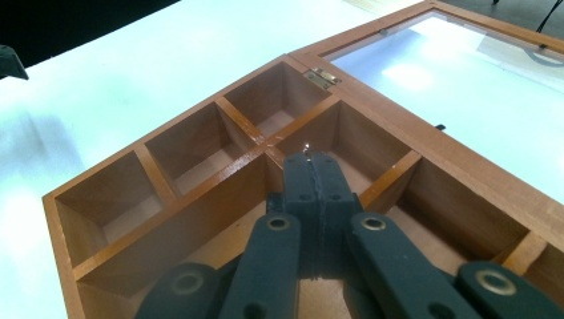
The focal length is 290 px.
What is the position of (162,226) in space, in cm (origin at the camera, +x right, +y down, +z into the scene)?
(-6.5, 3.7, 15.7)

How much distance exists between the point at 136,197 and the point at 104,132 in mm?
106

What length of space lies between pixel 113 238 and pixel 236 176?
0.112m

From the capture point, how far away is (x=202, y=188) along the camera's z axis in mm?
164

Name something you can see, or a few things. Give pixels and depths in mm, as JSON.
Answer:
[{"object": "brass hinge", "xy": [323, 77], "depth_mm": 206}]

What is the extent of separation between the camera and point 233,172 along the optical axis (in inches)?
6.62

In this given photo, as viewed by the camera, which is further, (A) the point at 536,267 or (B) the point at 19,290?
(B) the point at 19,290

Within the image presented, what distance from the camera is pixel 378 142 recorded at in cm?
18.2

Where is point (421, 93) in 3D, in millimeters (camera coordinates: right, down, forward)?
(123, -58, 253)

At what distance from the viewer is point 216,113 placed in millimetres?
214

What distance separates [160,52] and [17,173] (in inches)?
7.58

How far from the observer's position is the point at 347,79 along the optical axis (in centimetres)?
20.6

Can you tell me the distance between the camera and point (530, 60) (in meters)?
0.242

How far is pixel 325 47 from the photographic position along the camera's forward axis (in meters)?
0.237

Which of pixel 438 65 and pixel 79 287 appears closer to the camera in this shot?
pixel 79 287

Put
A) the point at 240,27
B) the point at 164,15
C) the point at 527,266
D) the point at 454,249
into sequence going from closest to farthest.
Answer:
the point at 527,266 < the point at 454,249 < the point at 240,27 < the point at 164,15

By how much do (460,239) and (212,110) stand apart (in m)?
0.181

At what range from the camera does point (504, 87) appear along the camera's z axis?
24.4 cm
